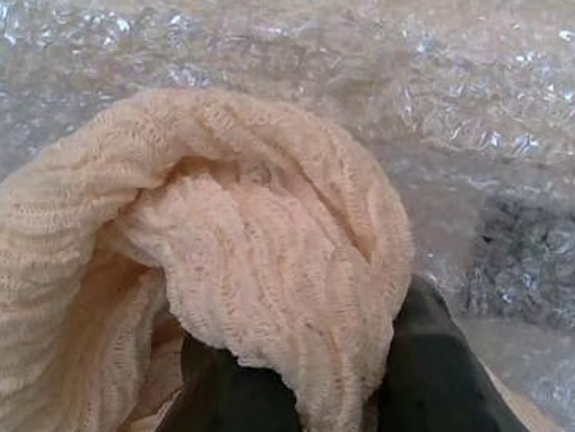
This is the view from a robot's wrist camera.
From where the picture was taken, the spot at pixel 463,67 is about 197 millimetres away.
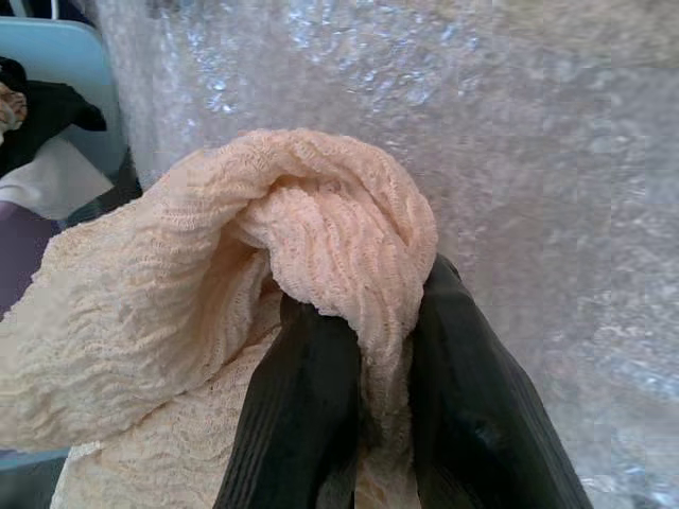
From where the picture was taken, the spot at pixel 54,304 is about 81 millimetres away.
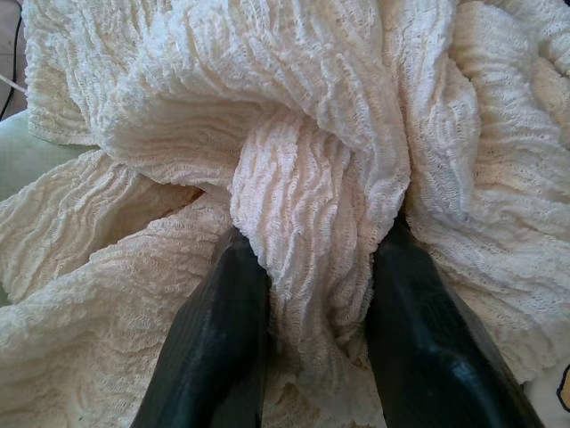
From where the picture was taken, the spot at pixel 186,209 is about 93 millimetres away.
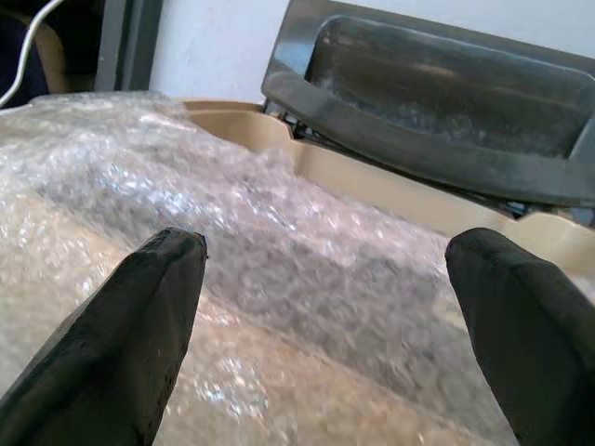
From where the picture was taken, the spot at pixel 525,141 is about 426 millimetres away.
